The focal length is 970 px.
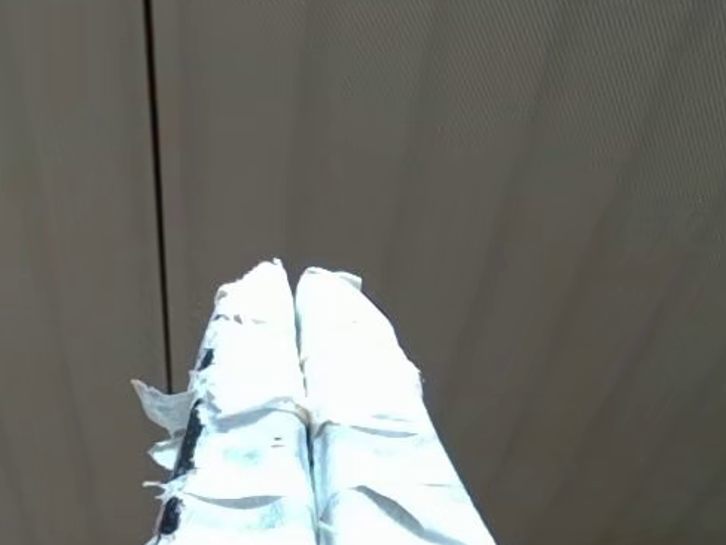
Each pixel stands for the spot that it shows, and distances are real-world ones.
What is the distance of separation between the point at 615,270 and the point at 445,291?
0.076 meters

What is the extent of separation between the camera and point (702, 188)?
1.422 feet

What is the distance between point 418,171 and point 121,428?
0.236 metres

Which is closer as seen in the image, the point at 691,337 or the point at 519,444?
the point at 691,337

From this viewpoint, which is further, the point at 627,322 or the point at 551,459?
the point at 551,459

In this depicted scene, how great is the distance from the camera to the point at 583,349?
1.675 feet

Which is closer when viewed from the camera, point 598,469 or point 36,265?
point 36,265

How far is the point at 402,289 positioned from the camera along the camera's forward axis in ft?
1.522

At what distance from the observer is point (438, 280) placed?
461 mm

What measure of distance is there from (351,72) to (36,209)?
0.144 m

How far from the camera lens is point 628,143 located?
0.411 metres

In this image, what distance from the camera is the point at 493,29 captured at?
1.195 ft

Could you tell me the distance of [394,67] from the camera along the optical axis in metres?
0.371

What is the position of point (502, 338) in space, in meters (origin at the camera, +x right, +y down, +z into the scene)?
(0.068, 0.034, 0.498)

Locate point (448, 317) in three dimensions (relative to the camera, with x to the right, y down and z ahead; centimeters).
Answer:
(4.0, 2.3, 48.2)

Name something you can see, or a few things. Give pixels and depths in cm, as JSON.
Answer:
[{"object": "closed ribbed door", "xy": [595, 186], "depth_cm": 42.7}]

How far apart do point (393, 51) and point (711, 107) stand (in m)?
0.128

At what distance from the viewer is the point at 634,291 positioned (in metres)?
0.479
